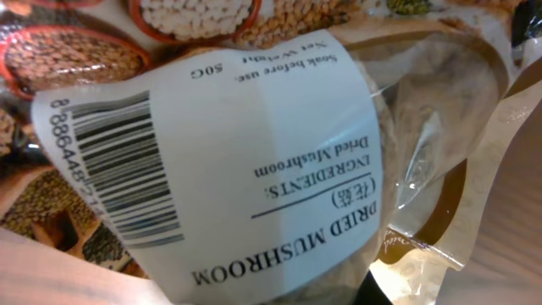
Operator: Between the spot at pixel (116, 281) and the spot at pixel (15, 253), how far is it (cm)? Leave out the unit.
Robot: 4.1
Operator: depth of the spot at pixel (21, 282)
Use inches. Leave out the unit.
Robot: 4.7
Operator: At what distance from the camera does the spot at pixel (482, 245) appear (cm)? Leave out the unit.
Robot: 15.9
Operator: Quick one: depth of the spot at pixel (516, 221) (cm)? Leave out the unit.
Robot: 15.7
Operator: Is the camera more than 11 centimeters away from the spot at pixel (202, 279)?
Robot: No.
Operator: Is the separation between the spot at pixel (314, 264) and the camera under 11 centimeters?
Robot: Yes.
